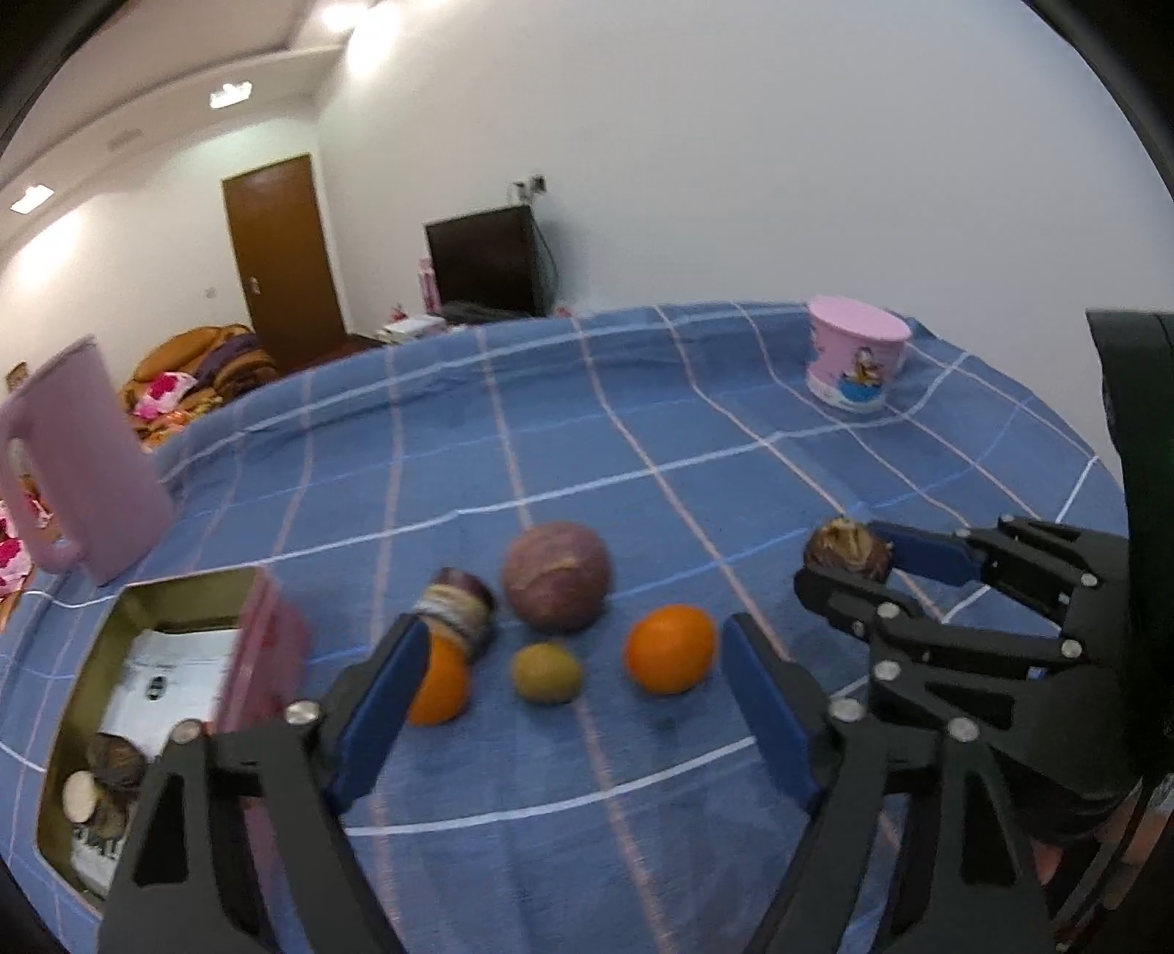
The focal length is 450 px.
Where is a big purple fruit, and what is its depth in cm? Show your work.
Location: (556, 577)
Endpoints: (502, 578), (613, 578)
Apparent span = 613 - 502 = 111 px
Physical span ~ 4.7 cm
Distance = focal length * physical span / apparent span = 450 * 4.7 / 111 = 19.1 cm
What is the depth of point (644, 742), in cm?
15.4
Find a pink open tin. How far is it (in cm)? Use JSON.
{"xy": [243, 661], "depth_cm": 14.3}
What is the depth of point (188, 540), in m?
0.283
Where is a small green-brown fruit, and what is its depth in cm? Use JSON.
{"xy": [547, 672], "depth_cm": 16.3}
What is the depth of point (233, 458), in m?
0.355
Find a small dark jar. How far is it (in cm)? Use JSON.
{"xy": [456, 613], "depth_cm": 17.9}
